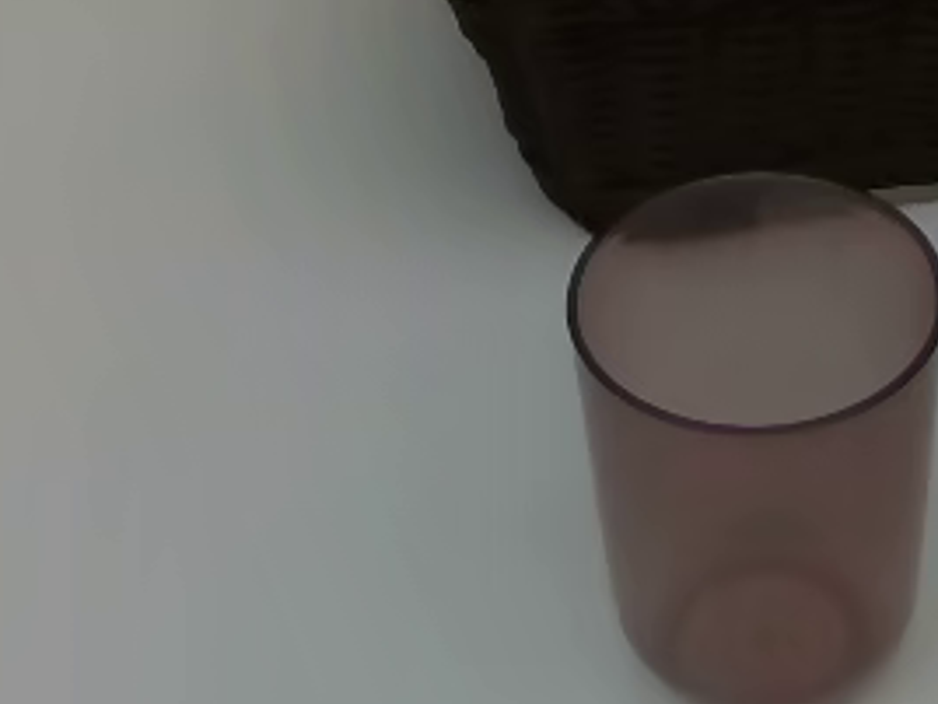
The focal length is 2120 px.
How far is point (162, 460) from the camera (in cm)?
48.6
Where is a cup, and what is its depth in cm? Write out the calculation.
Location: (761, 439)
Opposite edges: (589, 450), (929, 450)
Size in pixels = 929 − 589 = 340 px
True size ≈ 6.2 cm
Depth = focal length × true size ÷ size in pixels = 2120 × 6.2 ÷ 340 = 38.7 cm
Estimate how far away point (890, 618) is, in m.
0.424
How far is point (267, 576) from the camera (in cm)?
46.5
